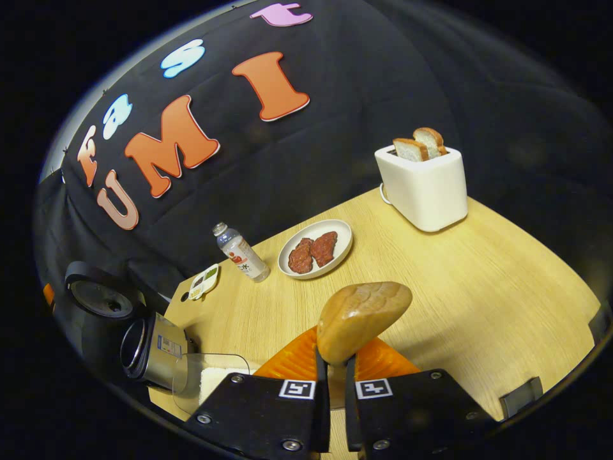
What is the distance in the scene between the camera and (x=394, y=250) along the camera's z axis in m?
0.373

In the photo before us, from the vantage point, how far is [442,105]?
0.470 metres

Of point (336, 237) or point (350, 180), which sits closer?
point (336, 237)

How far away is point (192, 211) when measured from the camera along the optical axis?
70.6 cm

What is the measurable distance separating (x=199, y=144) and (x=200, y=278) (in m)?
0.556

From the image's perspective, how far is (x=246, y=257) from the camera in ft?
1.598

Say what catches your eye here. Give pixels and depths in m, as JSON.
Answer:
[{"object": "wooden table", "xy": [484, 281], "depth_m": 0.206}, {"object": "wooden spoon", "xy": [362, 319], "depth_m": 0.076}, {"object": "small bottle", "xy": [242, 255], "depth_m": 0.480}, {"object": "white toaster", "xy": [424, 182], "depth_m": 0.284}]

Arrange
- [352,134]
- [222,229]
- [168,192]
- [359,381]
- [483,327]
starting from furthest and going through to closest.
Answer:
1. [168,192]
2. [352,134]
3. [222,229]
4. [483,327]
5. [359,381]

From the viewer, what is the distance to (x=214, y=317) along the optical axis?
48.2cm

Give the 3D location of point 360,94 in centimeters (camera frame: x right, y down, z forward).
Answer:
(14.9, -48.0, 49.3)

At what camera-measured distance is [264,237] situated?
0.784 metres

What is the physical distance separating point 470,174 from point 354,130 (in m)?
0.475

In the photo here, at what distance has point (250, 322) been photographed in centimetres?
40.3

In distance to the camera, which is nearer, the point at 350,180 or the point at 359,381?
the point at 359,381

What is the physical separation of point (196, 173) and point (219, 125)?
0.663 feet

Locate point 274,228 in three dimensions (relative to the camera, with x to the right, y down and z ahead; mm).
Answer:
(-119, -7, 763)

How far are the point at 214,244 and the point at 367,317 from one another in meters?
0.832

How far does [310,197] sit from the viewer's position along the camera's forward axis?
694mm
